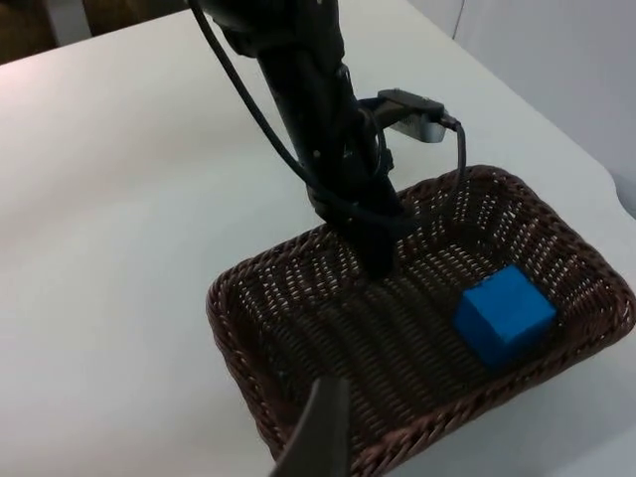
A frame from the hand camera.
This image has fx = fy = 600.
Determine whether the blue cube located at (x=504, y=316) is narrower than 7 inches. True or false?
True.
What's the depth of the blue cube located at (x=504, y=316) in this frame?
Approx. 469 millimetres.
